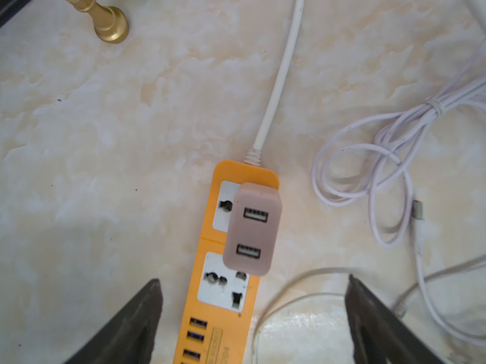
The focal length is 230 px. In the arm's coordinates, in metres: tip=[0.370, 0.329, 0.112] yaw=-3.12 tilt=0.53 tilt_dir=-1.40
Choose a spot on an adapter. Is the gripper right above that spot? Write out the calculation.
Adapter: at (258, 202)
Spot straight below the gripper: (259, 273)
Gap right in the image ≈ -0.001 m
Gap up in the image ≈ 0.034 m
Image right, in the arm's axes = (cos(yaw), sin(yaw)) = (cos(-3.12), sin(-3.12)) = (-1.000, -0.022)
Image up, in the arm's axes = (-sin(yaw), cos(yaw)) = (0.022, -1.000)
Move = gap right × image right + gap up × image up = -0.001 × (-1.000, -0.022) + 0.034 × (0.022, -1.000) = (0.002, -0.034) m
Goal = tip + move = (0.370, 0.329) + (0.002, -0.034) = (0.372, 0.295) m
Distance to move = √(0.002² + (-0.034)²) = 0.034 m
Lined up (within 0.02 m)? 0.034 ≥ 0.02, so no
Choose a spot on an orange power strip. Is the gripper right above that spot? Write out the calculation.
Orange power strip: at (212, 340)
Spot straight below the gripper: (259, 273)
Gap right in the image ≈ -0.035 m
Gap up in the image ≈ -0.060 m
Image right, in the arm's axes = (cos(yaw), sin(yaw)) = (cos(-3.12), sin(-3.12)) = (-1.000, -0.022)
Image up, in the arm's axes = (-sin(yaw), cos(yaw)) = (0.022, -1.000)
Move = gap right × image right + gap up × image up = -0.035 × (-1.000, -0.022) + (-0.060) × (0.022, -1.000) = (0.034, 0.061) m
Goal = tip + move = (0.370, 0.329) + (0.034, 0.061) = (0.404, 0.390) m
Distance to move = √(0.034² + 0.061²) = 0.070 m
Lined up (within 0.02 m)? 0.070 ≥ 0.02, so no
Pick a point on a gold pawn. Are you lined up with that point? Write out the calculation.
Gold pawn: at (110, 21)
Spot straight below the gripper: (259, 273)
Gap right in the image ≈ -0.129 m
Gap up in the image ≈ 0.167 m
Image right, in the arm's axes = (cos(yaw), sin(yaw)) = (cos(-3.12), sin(-3.12)) = (-1.000, -0.022)
Image up, in the arm's axes = (-sin(yaw), cos(yaw)) = (0.022, -1.000)
Move = gap right × image right + gap up × image up = -0.129 × (-1.000, -0.022) + 0.167 × (0.022, -1.000) = (0.133, -0.164) m
Goal = tip + move = (0.370, 0.329) + (0.133, -0.164) = (0.503, 0.165) m
Distance to move = √(0.133² + (-0.164)²) = 0.211 m
Lined up (within 0.02 m)? 0.211 ≥ 0.02, so no
